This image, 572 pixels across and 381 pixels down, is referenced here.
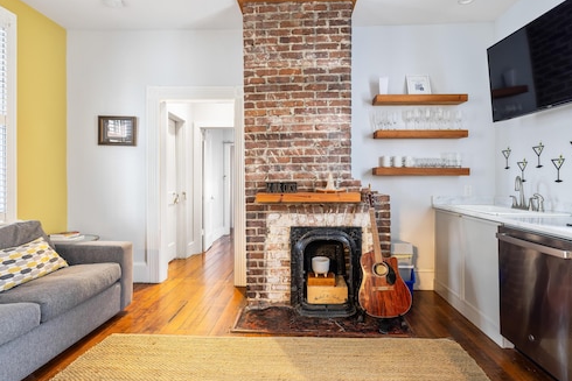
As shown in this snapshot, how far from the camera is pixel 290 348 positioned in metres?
2.37

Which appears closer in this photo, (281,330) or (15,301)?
(15,301)

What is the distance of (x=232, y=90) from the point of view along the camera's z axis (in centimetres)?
376

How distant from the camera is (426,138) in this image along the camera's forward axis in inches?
143

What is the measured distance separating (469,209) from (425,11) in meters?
1.91

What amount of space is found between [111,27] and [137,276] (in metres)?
2.66

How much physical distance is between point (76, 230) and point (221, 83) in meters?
2.22

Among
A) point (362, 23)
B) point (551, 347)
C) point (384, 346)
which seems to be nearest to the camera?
point (551, 347)

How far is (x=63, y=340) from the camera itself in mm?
2293

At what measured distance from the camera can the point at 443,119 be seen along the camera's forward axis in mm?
3656

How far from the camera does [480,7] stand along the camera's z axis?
3.35 metres

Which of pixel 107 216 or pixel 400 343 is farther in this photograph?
pixel 107 216

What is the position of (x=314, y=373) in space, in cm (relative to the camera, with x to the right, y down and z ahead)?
(17, 105, 207)

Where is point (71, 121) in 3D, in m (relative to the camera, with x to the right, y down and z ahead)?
(-2.29, -0.74, 3.88)

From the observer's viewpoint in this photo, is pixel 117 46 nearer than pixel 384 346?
No

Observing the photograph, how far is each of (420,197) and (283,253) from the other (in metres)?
1.61

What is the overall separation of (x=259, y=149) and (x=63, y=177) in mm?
2230

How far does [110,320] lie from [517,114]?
145 inches

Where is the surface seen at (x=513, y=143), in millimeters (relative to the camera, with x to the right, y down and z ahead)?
(2139, -440, 3374)

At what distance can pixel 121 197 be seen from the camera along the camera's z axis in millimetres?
3897

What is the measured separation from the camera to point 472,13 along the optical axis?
3464mm

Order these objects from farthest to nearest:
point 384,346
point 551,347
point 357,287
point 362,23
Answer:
1. point 362,23
2. point 357,287
3. point 384,346
4. point 551,347

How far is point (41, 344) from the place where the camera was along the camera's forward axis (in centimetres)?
211
